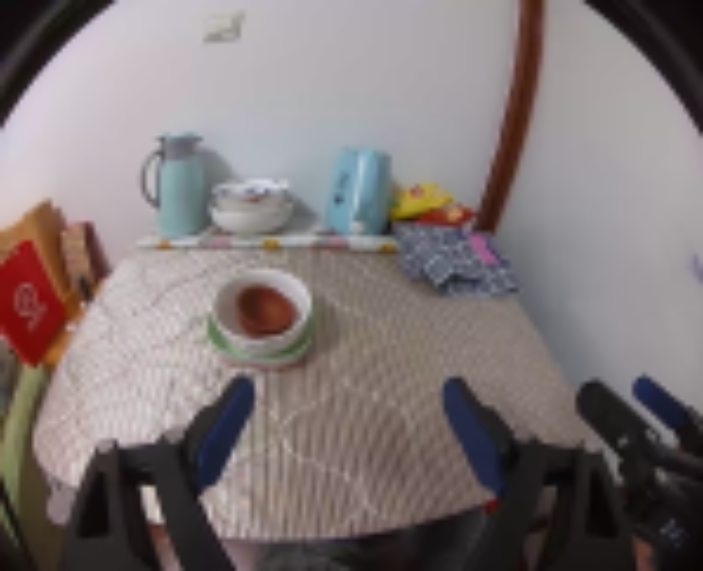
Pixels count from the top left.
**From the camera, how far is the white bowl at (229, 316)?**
30.6cm.

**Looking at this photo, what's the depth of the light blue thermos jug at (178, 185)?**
45.5cm.

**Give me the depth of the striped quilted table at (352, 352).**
36.4cm.

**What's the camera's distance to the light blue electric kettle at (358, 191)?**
48.4cm.

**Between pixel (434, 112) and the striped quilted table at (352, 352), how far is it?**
63.6cm.

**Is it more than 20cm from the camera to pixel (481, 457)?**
No.

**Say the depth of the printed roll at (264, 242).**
51.8cm.

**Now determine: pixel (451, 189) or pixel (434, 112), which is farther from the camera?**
Pixel (451, 189).

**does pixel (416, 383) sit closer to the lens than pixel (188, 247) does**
Yes.

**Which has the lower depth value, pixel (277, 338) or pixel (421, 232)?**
Pixel (277, 338).

